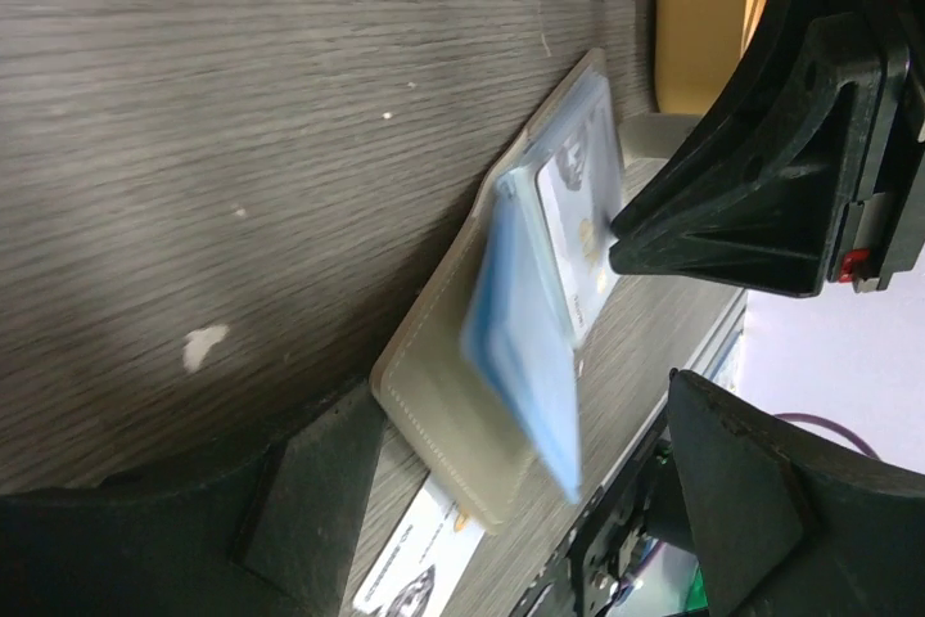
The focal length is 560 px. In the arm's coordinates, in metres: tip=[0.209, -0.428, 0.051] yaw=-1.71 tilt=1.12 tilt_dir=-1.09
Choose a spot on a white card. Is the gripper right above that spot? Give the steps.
White card: pixel (406, 590)
Spot straight below the gripper: (442, 357)
Gap right in the picture ≈ -0.013 m
Gap up in the picture ≈ -0.083 m
Picture right, in the arm's axes = (cos(yaw), sin(yaw)) = (cos(-1.71), sin(-1.71)) = (-0.139, -0.990)
Picture up, in the arm's axes = (-sin(yaw), cos(yaw)) = (0.990, -0.139)
Move = gap right × picture right + gap up × picture up = -0.013 × (-0.139, -0.990) + (-0.083) × (0.990, -0.139) = (-0.080, 0.024) m
Goal = tip + move = (0.209, -0.428) + (-0.080, 0.024) = (0.129, -0.404) m
Distance to move = √((-0.080)² + 0.024²) = 0.084 m
Lined up (within 0.02 m)? 0.084 ≥ 0.02, so no
